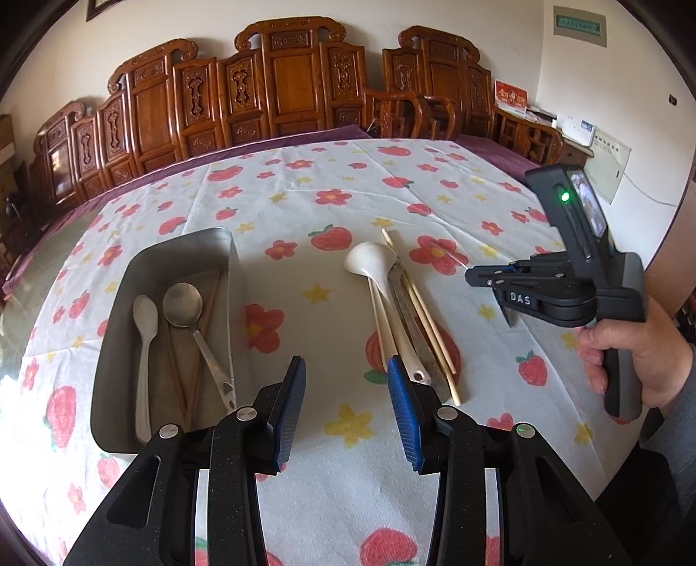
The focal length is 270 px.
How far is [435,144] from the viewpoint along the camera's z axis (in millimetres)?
616

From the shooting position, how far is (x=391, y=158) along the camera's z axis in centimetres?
51.0

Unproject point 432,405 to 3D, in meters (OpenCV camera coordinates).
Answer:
(0.029, 0.038, 0.084)

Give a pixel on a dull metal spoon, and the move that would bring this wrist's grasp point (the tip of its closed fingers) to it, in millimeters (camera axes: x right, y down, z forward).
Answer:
[408,314], offset (53, -19, 99)

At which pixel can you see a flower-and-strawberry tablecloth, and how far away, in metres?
(330,183), 0.412 metres

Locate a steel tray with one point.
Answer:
(113, 348)

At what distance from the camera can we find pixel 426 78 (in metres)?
1.009

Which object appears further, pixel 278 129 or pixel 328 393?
pixel 278 129

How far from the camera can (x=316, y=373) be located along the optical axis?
0.197m

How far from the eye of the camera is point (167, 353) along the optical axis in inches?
7.84

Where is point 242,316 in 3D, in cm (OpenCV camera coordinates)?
(-8.8, 1.7, 21.3)

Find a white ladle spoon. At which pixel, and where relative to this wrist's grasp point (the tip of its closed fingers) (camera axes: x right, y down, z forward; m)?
[369,261], offset (0.020, -0.067, 0.116)

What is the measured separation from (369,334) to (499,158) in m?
1.069

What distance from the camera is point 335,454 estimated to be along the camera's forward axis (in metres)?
0.155

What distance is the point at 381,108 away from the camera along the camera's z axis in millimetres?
891

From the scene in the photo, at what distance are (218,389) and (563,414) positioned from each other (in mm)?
284

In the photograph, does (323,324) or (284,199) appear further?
(284,199)

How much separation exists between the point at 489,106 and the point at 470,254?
153.2 centimetres

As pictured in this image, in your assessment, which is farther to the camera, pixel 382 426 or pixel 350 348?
pixel 350 348

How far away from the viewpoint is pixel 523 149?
1029mm

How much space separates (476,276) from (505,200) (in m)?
0.277
